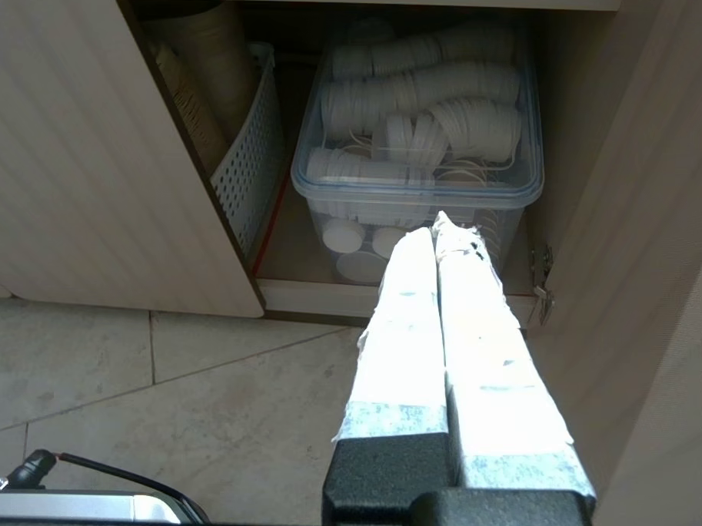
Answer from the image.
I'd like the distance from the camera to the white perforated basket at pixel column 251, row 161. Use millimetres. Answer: 765
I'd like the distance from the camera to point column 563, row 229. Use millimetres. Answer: 573
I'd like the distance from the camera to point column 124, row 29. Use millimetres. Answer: 406
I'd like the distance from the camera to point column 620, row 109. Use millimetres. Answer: 404
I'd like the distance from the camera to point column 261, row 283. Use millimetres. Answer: 755
